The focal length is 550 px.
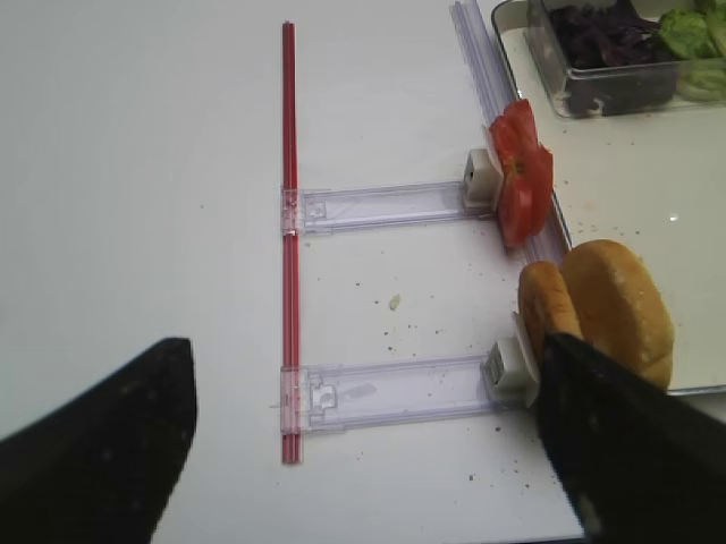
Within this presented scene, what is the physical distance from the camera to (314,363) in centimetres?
34.5

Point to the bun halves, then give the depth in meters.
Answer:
[597, 313], 0.281 meters

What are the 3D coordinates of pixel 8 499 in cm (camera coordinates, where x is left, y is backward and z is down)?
(3.9, -6.1, 2.8)

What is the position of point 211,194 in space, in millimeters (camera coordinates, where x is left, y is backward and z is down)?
(116, -422, -39)

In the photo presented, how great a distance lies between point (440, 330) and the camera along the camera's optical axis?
356 millimetres

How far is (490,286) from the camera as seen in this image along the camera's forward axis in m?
0.37

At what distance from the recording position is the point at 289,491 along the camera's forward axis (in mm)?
306

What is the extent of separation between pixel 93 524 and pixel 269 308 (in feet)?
0.95

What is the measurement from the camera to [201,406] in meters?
0.33

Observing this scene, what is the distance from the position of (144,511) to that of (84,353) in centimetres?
29.4

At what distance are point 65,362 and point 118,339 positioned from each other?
0.110 ft

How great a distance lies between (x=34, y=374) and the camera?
34.8 cm

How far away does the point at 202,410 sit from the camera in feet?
1.09

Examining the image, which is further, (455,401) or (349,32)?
(349,32)

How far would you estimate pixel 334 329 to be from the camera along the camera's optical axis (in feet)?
1.17

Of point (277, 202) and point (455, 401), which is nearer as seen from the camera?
point (455, 401)

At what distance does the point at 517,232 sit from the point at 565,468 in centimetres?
25.2

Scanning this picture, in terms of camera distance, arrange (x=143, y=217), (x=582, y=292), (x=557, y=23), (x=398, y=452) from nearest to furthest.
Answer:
(x=582, y=292), (x=398, y=452), (x=143, y=217), (x=557, y=23)
